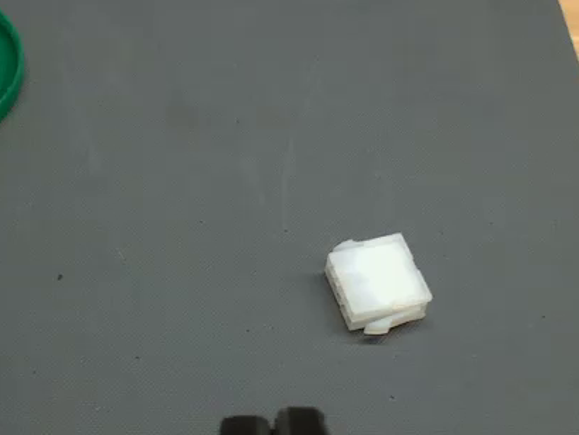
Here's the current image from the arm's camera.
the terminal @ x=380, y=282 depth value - 25.2 cm
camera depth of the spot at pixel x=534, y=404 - 24.5 cm
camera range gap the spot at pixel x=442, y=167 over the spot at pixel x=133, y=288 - 4.3 cm
